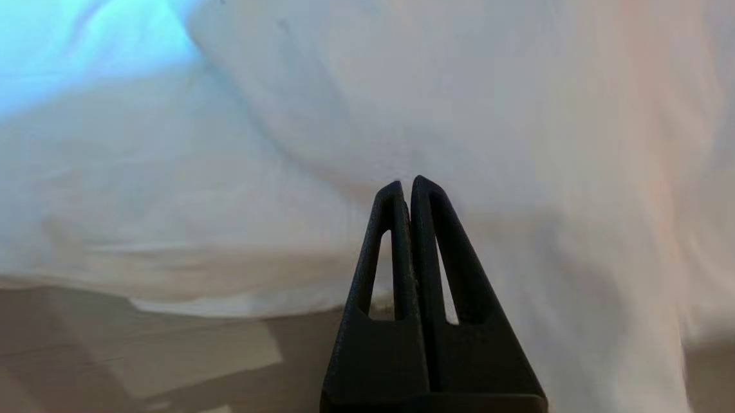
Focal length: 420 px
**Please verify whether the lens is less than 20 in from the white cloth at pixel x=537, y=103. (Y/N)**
Y

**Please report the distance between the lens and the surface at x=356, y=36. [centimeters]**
About 28.1 cm

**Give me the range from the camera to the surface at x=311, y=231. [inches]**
About 15.5 in

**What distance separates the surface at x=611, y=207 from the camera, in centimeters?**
About 27.6 cm

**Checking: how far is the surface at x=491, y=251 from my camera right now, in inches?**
About 11.8 in

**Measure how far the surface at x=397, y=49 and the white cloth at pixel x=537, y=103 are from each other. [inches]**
About 3.9 in

